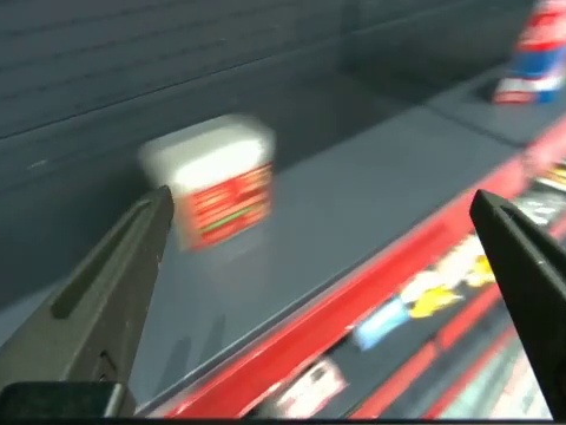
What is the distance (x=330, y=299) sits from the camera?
0.309 meters

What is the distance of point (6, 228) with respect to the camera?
15.35 inches

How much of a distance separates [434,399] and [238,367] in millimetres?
919

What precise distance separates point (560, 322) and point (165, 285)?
0.290 metres

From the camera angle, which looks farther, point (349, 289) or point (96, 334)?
point (349, 289)

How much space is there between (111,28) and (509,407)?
1.251 meters

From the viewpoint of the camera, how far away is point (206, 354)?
27.6cm

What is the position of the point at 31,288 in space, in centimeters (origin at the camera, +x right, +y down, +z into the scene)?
(-21.6, 6.5, 33.4)

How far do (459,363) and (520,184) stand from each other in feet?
2.589

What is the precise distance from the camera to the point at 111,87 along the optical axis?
44.2 centimetres

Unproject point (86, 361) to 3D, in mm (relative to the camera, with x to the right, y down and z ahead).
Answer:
(-38, 29, 75)

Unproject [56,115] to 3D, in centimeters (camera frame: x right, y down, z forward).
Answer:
(-24.4, -10.5, 42.1)

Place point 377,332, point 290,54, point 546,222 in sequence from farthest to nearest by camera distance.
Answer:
point 546,222 → point 377,332 → point 290,54

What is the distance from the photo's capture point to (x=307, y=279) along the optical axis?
0.311 metres

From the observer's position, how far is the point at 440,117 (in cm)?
49.7

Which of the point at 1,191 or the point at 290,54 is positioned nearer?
the point at 1,191

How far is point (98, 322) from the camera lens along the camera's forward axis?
0.080 meters

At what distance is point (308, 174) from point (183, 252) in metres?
0.157

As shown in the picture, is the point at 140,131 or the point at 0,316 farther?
the point at 140,131

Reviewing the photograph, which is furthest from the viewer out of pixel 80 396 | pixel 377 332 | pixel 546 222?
pixel 546 222

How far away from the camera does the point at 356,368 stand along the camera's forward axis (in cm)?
68.5

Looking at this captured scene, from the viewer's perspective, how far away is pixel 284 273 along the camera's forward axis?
31.8cm
